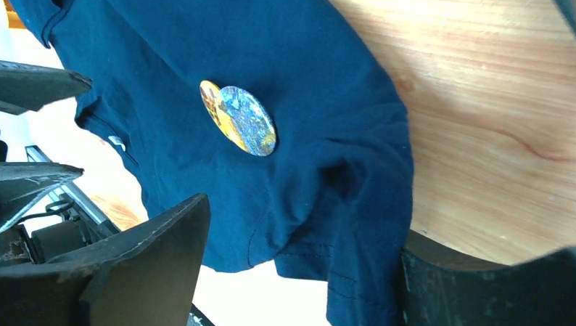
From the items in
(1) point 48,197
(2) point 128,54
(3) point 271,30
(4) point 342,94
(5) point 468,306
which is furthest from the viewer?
(1) point 48,197

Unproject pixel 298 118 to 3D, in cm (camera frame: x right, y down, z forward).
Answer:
(0.6, -2.3, 16.1)

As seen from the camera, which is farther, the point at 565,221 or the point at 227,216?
the point at 227,216

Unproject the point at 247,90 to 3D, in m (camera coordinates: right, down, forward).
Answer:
(-0.024, -0.043, 0.184)

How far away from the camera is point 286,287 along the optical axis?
224 millimetres

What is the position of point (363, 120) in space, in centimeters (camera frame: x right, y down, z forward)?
(3.3, -1.9, 13.8)

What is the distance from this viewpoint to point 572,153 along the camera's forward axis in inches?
4.30

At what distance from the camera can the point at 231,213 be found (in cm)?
20.7

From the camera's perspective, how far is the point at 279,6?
0.163m

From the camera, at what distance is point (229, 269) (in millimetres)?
234

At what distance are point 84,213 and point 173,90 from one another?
35.1 centimetres

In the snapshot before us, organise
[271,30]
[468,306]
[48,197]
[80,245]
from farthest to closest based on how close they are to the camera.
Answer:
[48,197]
[80,245]
[271,30]
[468,306]

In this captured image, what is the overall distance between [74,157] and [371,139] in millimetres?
494

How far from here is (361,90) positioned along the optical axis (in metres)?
0.139

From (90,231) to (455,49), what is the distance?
20.62 inches

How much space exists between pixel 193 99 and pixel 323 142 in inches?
5.02

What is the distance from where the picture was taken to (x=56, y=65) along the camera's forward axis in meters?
0.429

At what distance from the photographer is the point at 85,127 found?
37.9 cm

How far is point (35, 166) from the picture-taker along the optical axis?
15.1cm

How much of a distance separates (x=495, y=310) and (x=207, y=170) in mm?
197

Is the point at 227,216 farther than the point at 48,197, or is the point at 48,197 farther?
the point at 48,197

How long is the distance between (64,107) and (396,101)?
0.489 m

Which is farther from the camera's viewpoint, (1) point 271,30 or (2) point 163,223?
(1) point 271,30
